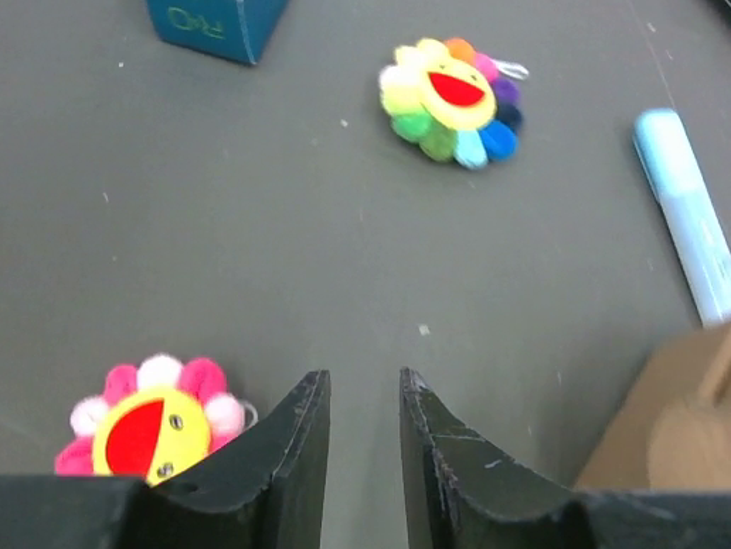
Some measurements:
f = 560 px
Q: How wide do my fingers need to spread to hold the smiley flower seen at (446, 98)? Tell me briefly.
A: Somewhere near 68 mm.
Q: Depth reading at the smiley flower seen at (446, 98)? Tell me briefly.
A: Close to 253 mm.
